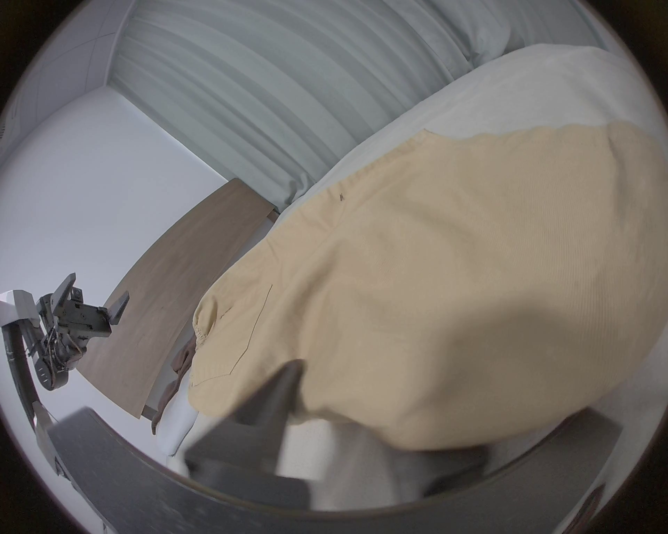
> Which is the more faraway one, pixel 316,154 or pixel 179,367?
Pixel 316,154 is the more distant one.
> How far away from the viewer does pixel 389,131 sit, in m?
I'd say 0.530 m.
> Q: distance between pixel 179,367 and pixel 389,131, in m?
It comes to 0.979 m.
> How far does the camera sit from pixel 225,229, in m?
I'd estimate 1.003 m.
